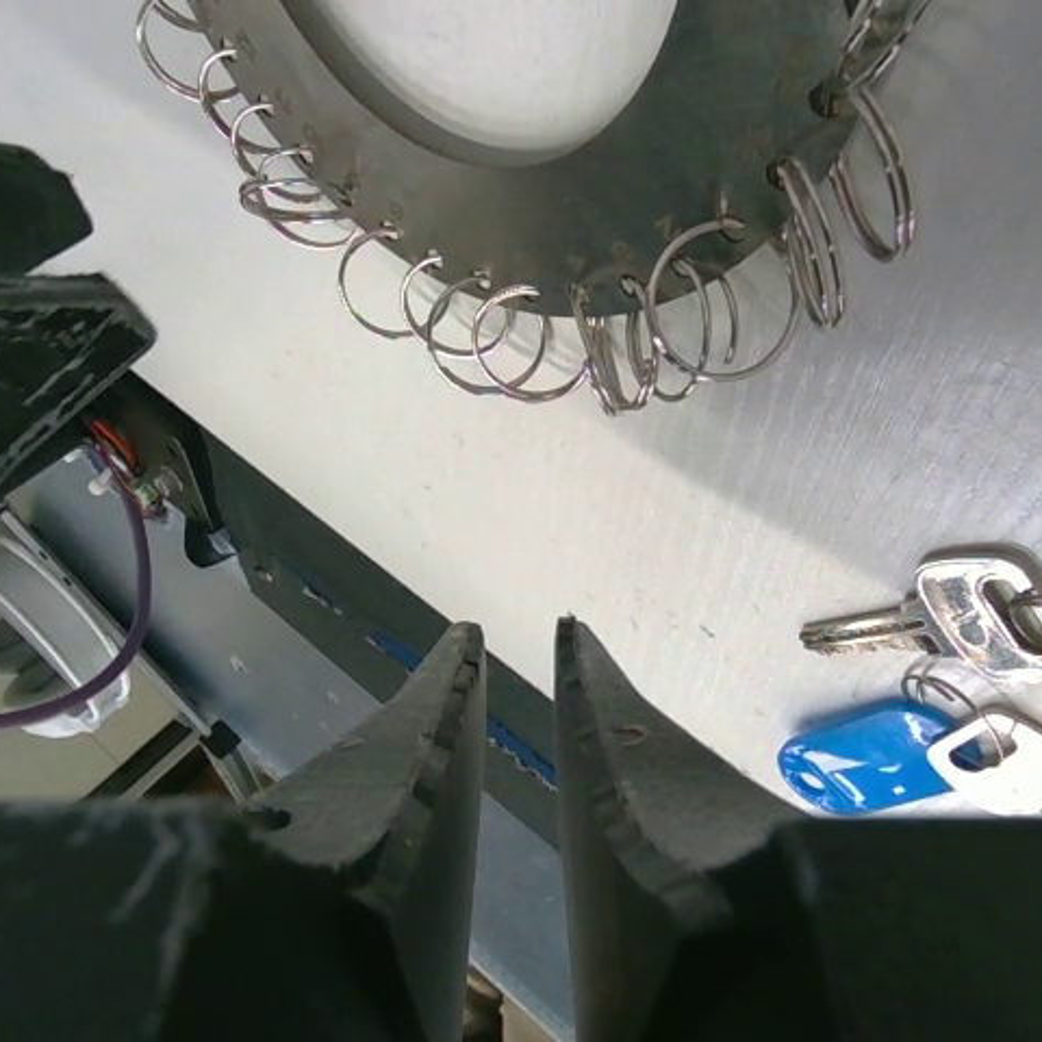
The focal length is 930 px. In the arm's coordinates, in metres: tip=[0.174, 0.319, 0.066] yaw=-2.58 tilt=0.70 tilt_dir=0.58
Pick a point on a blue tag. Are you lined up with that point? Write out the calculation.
Blue tag: pixel (854, 765)
Going straight down, the gripper lands at: (680, 453)
Gap right in the picture ≈ 0.054 m
Gap up in the picture ≈ -0.052 m
Picture right, in the arm's axes = (cos(yaw), sin(yaw)) = (cos(-2.58), sin(-2.58)) = (-0.846, -0.533)
Picture up, in the arm's axes = (-sin(yaw), cos(yaw)) = (0.533, -0.846)
Move = gap right × picture right + gap up × picture up = 0.054 × (-0.846, -0.533) + (-0.052) × (0.533, -0.846) = (-0.073, 0.015) m
Target = tip + move = (0.174, 0.319) + (-0.073, 0.015) = (0.101, 0.334) m
Length of the move = √((-0.073)² + 0.015²) = 0.075 m
Lined up (within 0.02 m)? 0.075 ≥ 0.02, so no
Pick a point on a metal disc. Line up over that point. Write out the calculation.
Metal disc: pixel (567, 218)
Going straight down, the gripper lands at: (680, 453)
Gap right in the picture ≈ -0.025 m
Gap up in the picture ≈ 0.043 m
Picture right, in the arm's axes = (cos(yaw), sin(yaw)) = (cos(-2.58), sin(-2.58)) = (-0.846, -0.533)
Picture up, in the arm's axes = (-sin(yaw), cos(yaw)) = (0.533, -0.846)
Move = gap right × picture right + gap up × picture up = -0.025 × (-0.846, -0.533) + 0.043 × (0.533, -0.846) = (0.044, -0.023) m
Target = tip + move = (0.174, 0.319) + (0.044, -0.023) = (0.218, 0.296) m
Length of the move = √(0.044² + (-0.023)²) = 0.050 m
Lined up before the move (within 0.02 m)? 0.050 ≥ 0.02, so no
